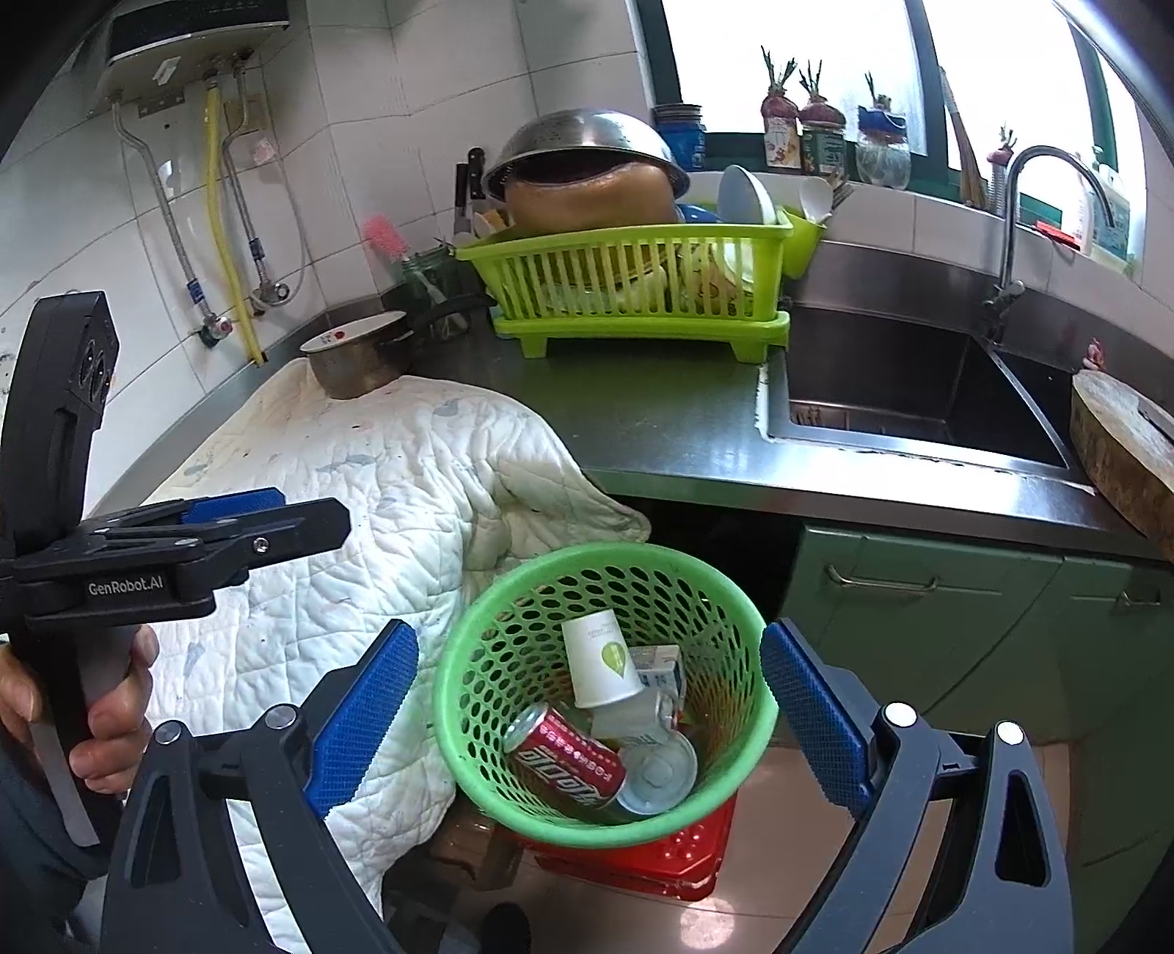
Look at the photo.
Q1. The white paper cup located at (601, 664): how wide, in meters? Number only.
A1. 0.056

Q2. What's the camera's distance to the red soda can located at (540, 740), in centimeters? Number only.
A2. 35.4

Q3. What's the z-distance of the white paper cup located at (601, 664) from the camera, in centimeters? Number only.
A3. 39.2

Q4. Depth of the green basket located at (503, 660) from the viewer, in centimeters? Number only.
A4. 41.8

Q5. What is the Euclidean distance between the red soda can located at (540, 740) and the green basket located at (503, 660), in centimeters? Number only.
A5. 9.2

